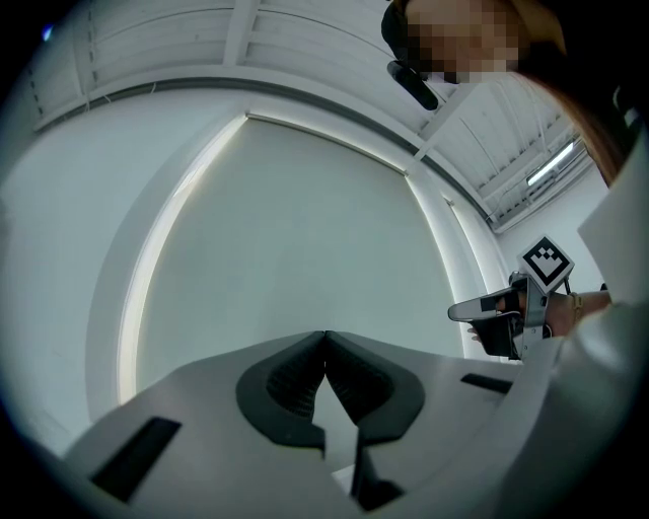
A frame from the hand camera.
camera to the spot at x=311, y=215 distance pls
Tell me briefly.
It's roughly 657 millimeters from the lens.
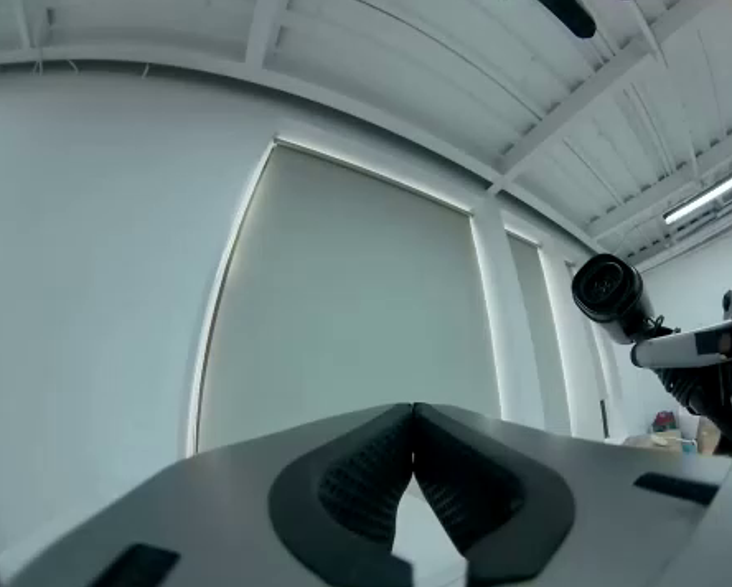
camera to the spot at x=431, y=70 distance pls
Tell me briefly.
It's roughly 1229 millimeters from the lens.
